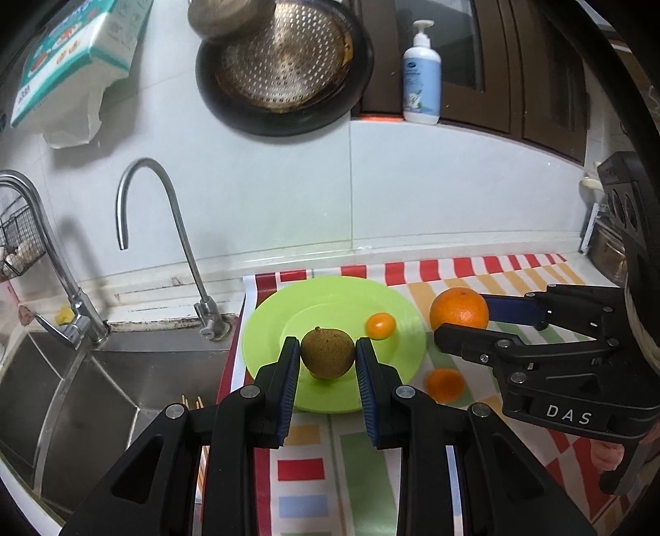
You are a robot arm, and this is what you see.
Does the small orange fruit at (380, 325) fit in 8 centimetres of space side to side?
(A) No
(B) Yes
B
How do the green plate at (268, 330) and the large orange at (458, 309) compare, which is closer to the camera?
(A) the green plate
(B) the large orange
B
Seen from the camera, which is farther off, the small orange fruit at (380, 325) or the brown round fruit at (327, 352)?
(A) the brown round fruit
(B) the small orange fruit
B
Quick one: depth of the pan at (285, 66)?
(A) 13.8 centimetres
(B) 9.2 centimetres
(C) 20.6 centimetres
C
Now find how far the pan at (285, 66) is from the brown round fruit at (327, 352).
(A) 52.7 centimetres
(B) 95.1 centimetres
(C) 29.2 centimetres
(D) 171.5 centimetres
C
